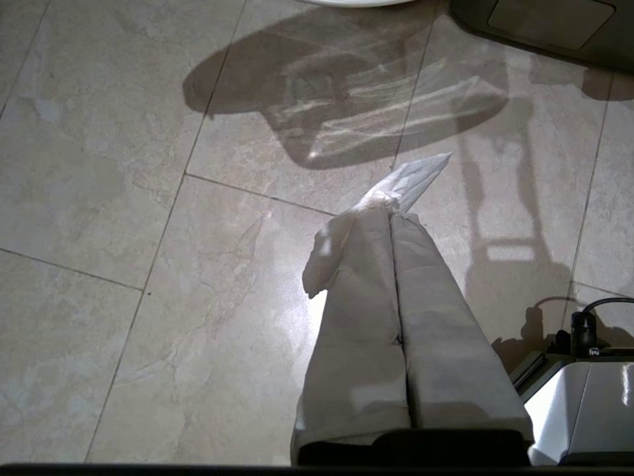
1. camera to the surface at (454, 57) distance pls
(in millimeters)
758 millimeters
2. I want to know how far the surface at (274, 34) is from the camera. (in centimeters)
78.2 centimeters
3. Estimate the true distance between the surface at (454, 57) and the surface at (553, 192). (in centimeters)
29.7 centimeters
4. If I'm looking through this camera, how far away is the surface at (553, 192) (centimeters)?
71.2 centimeters
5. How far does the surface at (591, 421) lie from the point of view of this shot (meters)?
0.422 meters
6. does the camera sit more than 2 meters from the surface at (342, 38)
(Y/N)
N
